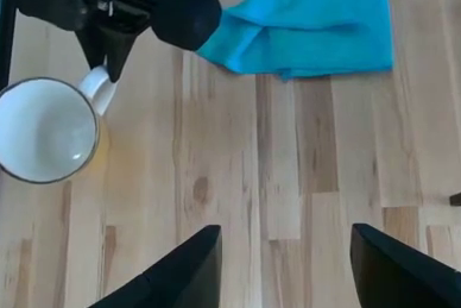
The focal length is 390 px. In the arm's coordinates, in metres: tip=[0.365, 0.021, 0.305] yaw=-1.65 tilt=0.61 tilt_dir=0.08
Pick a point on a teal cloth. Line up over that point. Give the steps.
Teal cloth: pixel (307, 30)
Where the gripper would land: (297, 261)
Error right in the picture ≈ 0.017 m
Error up in the picture ≈ 0.260 m
Picture right, in the arm's axes = (cos(yaw), sin(yaw)) = (cos(-1.65), sin(-1.65)) = (-0.079, -0.997)
Picture up, in the arm's axes = (-sin(yaw), cos(yaw)) = (0.997, -0.079)
Move = error right × picture right + error up × picture up = 0.017 × (-0.079, -0.997) + 0.260 × (0.997, -0.079) = (0.258, -0.037) m
Goal = tip + move = (0.365, 0.021) + (0.258, -0.037) = (0.623, -0.016) m
Distance to move = √(0.258² + (-0.037)²) = 0.261 m
Already lined up (within 0.02 m)? 0.261 ≥ 0.02, so no
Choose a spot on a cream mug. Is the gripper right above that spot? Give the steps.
Cream mug: pixel (39, 131)
Where the gripper would land: (297, 261)
Error right in the picture ≈ -0.241 m
Error up in the picture ≈ 0.118 m
Picture right, in the arm's axes = (cos(yaw), sin(yaw)) = (cos(-1.65), sin(-1.65)) = (-0.079, -0.997)
Picture up, in the arm's axes = (-sin(yaw), cos(yaw)) = (0.997, -0.079)
Move = error right × picture right + error up × picture up = -0.241 × (-0.079, -0.997) + 0.118 × (0.997, -0.079) = (0.137, 0.231) m
Goal = tip + move = (0.365, 0.021) + (0.137, 0.231) = (0.502, 0.252) m
Distance to move = √(0.137² + 0.231²) = 0.269 m
Lined up (within 0.02 m)? 0.269 ≥ 0.02, so no
